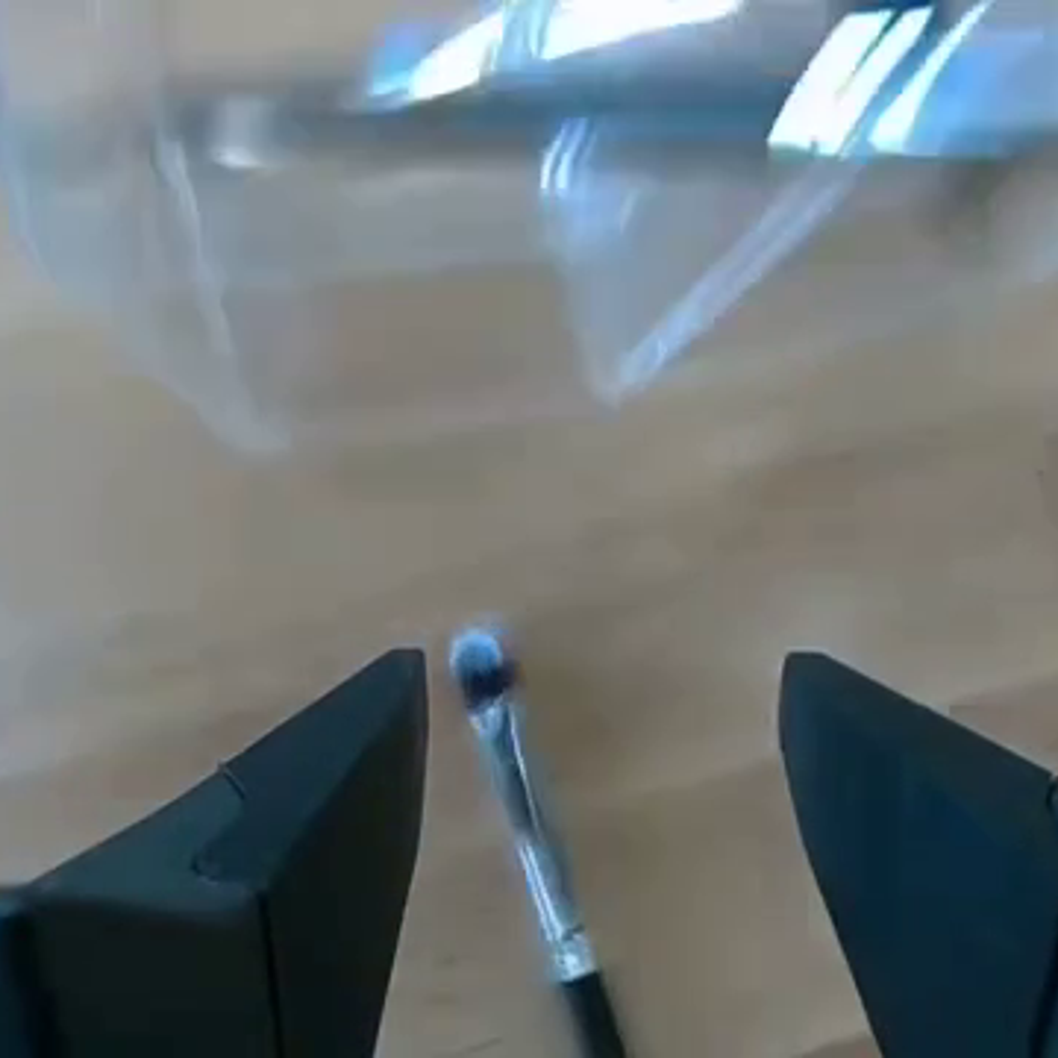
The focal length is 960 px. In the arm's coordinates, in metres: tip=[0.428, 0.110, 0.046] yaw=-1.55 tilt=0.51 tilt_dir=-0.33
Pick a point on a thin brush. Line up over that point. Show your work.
Thin brush: at (524, 824)
Going straight down, the gripper lands at: (563, 694)
Gap right in the image ≈ -0.005 m
Gap up in the image ≈ -0.019 m
Image right, in the arm's axes = (cos(yaw), sin(yaw)) = (cos(-1.55), sin(-1.55)) = (0.021, -1.000)
Image up, in the arm's axes = (-sin(yaw), cos(yaw)) = (1.000, 0.021)
Move = gap right × image right + gap up × image up = -0.005 × (0.021, -1.000) + (-0.019) × (1.000, 0.021) = (-0.019, 0.005) m
Goal = tip + move = (0.428, 0.110) + (-0.019, 0.005) = (0.409, 0.115) m
Distance to move = √((-0.019)² + 0.005²) = 0.01965 m
Lined up to begin with (within 0.02 m)? 0.01965 < 0.02, so yes
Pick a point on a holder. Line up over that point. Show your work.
Holder: at (556, 218)
Going straight down, the gripper lands at: (563, 694)
Gap right in the image ≈ -0.002 m
Gap up in the image ≈ 0.070 m
Image right, in the arm's axes = (cos(yaw), sin(yaw)) = (cos(-1.55), sin(-1.55)) = (0.021, -1.000)
Image up, in the arm's axes = (-sin(yaw), cos(yaw)) = (1.000, 0.021)
Move = gap right × image right + gap up × image up = -0.002 × (0.021, -1.000) + 0.070 × (1.000, 0.021) = (0.070, 0.003) m
Goal = tip + move = (0.428, 0.110) + (0.070, 0.003) = (0.498, 0.113) m
Distance to move = √(0.070² + 0.003²) = 0.070 m
Lined up to begin with (within 0.02 m)? 0.070 ≥ 0.02, so no
